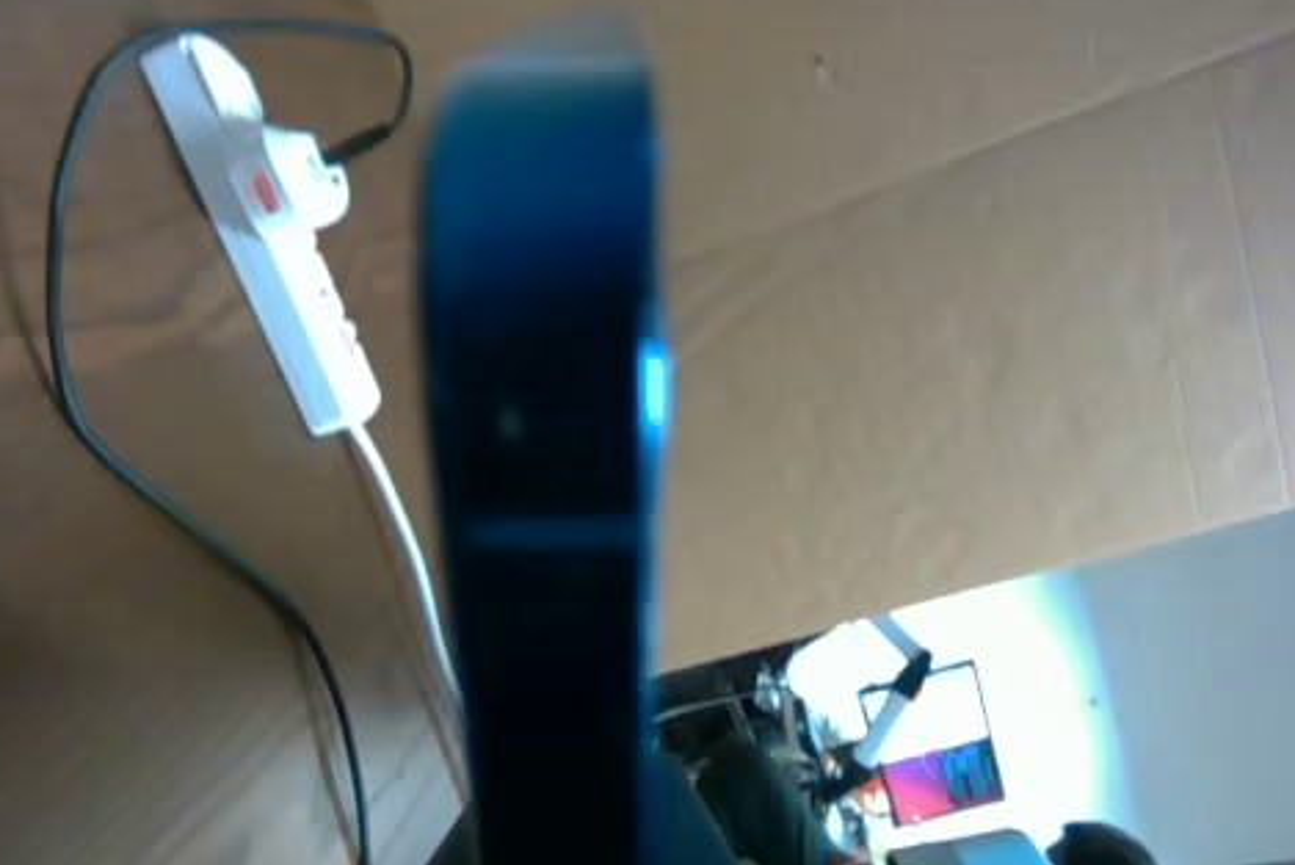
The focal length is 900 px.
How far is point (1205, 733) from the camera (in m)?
3.65
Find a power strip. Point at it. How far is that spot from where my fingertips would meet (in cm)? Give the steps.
Where the fingertips would meet: at (591, 800), depth: about 9.5 cm
Power strip: at (271, 189), depth: about 43.3 cm
Forward = object depth - fingertip depth = 43.3 - 9.5 = 33.8 cm
Right of the fingertips: about -15.9 cm
Down from the fingertips: about -17.6 cm
Total distance = sqrt(forward^2 + right^2 + down^2) = sqrt(33.8^2 + (-15.9)^2 + (-17.6)^2) = 41.3 cm
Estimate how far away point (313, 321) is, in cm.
47.7
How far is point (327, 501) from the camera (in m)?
0.48
